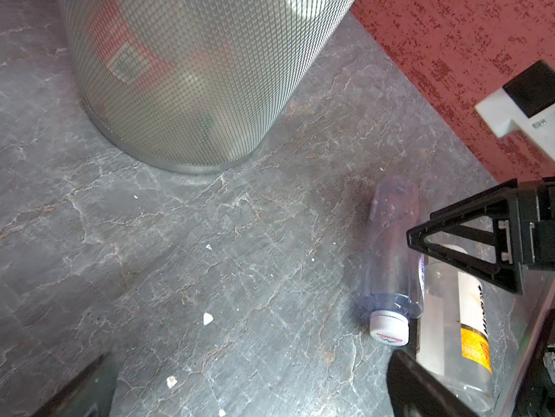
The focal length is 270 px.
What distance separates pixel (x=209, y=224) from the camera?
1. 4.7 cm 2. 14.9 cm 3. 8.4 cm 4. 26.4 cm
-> 4
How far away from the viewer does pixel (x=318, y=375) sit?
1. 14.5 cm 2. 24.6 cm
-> 2
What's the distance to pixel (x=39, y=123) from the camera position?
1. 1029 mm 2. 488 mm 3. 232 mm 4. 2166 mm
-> 3
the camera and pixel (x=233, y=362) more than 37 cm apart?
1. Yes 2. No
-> 2
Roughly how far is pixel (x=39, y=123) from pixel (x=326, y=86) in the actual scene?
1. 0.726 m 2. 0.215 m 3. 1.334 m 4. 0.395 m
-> 4
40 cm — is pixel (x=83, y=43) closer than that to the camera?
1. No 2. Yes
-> 2
